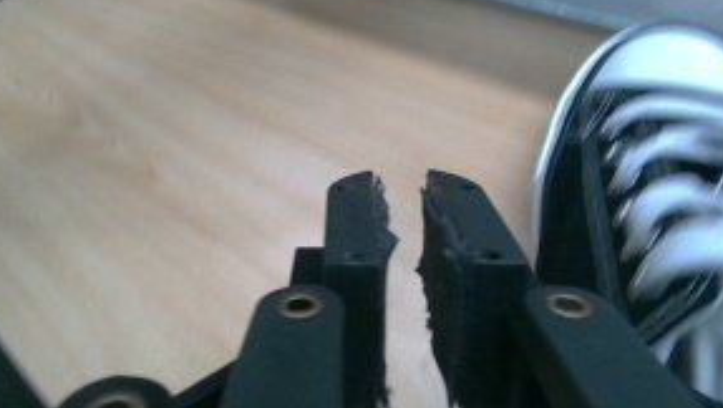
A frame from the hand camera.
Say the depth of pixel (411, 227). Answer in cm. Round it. 24 cm
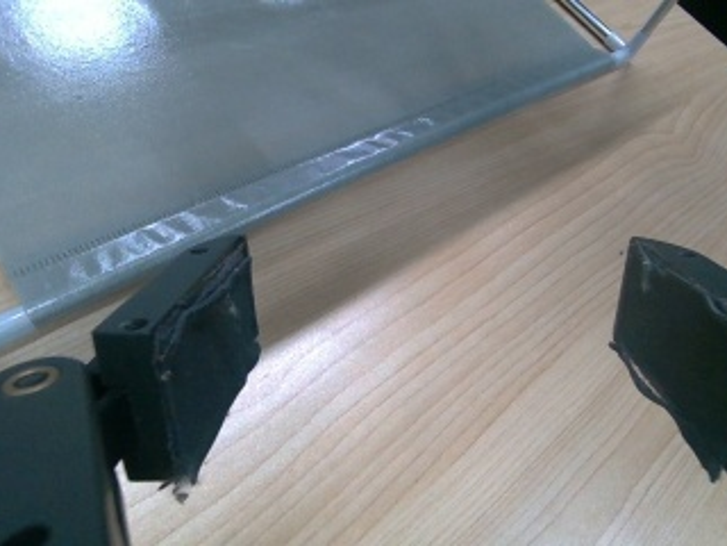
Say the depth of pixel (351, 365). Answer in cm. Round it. 22 cm
